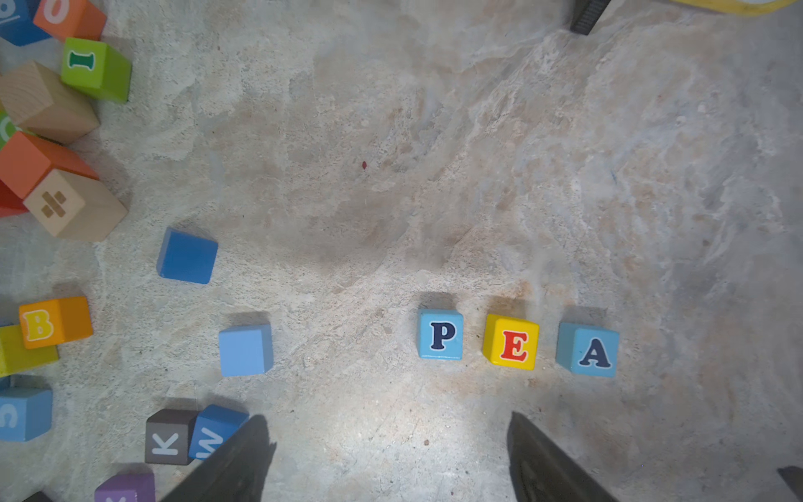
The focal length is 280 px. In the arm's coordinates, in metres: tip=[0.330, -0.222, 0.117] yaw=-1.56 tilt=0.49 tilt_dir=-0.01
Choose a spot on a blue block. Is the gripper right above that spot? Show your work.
Blue block: pixel (586, 344)
Going straight down, the gripper lands at: (391, 339)
Gap right in the picture ≈ 0.127 m
Gap up in the picture ≈ 0.001 m
Picture right, in the arm's axes = (cos(yaw), sin(yaw)) = (cos(-1.56), sin(-1.56)) = (0.011, -1.000)
Picture up, in the arm's axes = (-sin(yaw), cos(yaw)) = (1.000, 0.011)
Move = gap right × picture right + gap up × picture up = 0.127 × (0.011, -1.000) + 0.001 × (1.000, 0.011) = (0.002, -0.127) m
Target = tip + move = (0.330, -0.222) + (0.002, -0.127) = (0.332, -0.349) m
Length of the move = √(0.002² + (-0.127)²) = 0.127 m
Lined up (within 0.02 m)? 0.127 ≥ 0.02, so no
